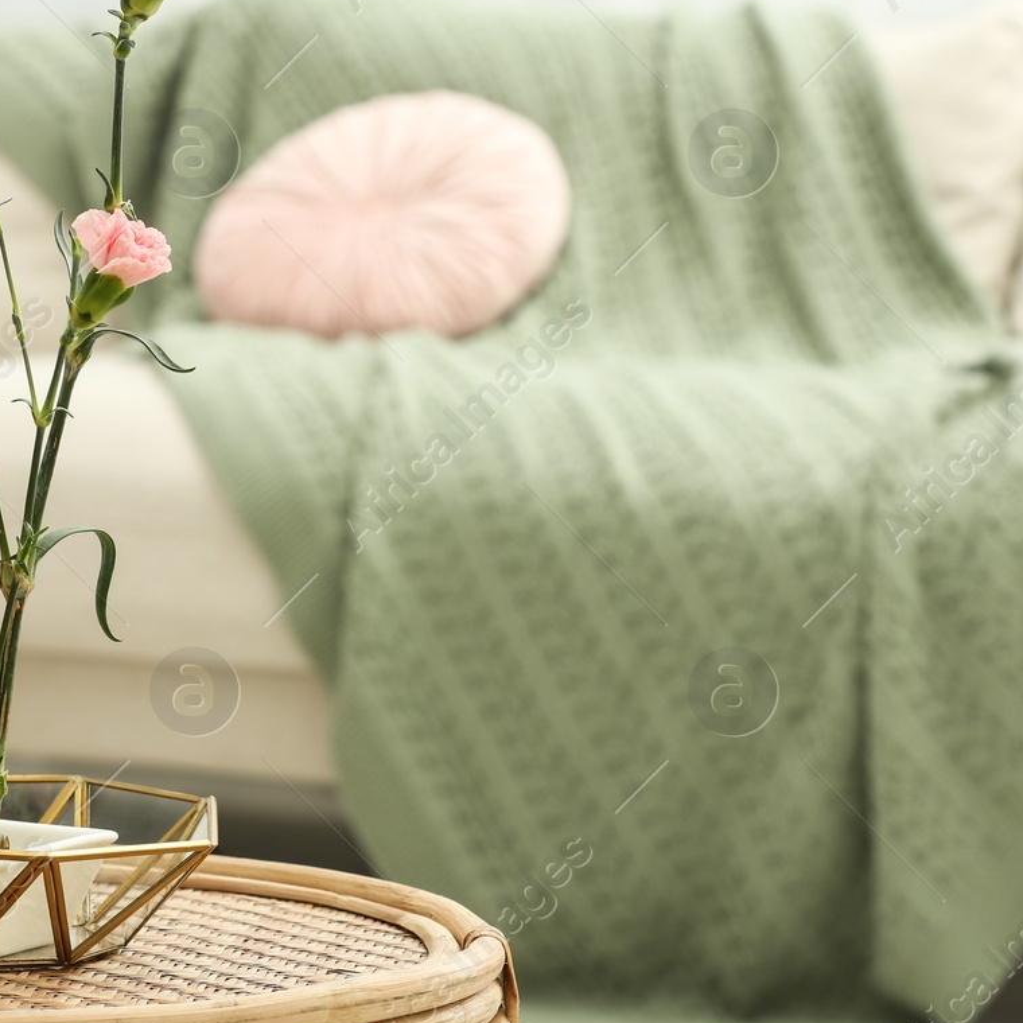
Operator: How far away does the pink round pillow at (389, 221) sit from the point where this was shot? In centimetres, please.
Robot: I'd say 303.9 cm.
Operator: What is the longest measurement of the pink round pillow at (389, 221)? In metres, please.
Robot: Probably 0.357 m.
